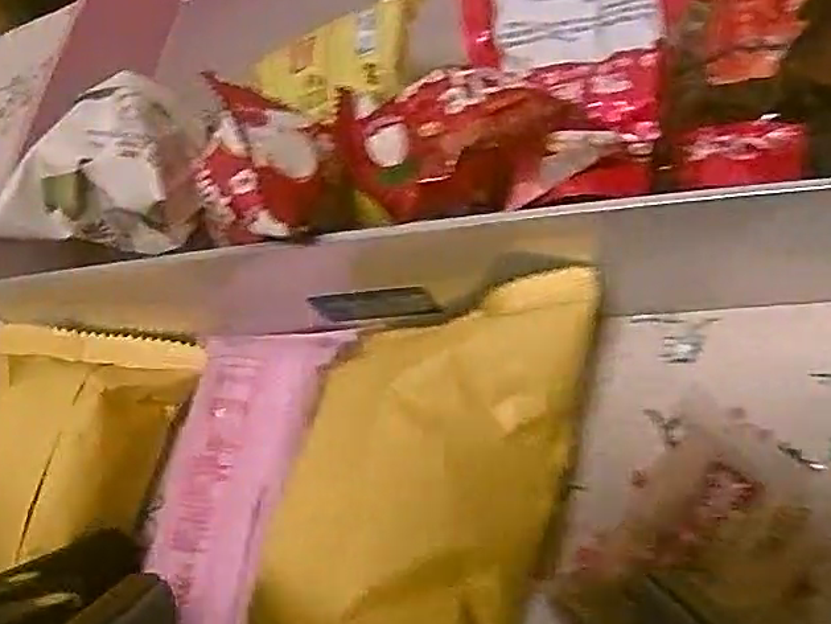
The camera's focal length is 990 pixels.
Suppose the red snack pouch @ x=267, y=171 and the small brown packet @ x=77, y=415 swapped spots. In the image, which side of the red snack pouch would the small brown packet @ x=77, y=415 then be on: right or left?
Right
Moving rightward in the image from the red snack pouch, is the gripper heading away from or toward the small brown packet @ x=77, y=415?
Away from
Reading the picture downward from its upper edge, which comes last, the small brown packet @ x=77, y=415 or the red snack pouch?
The small brown packet
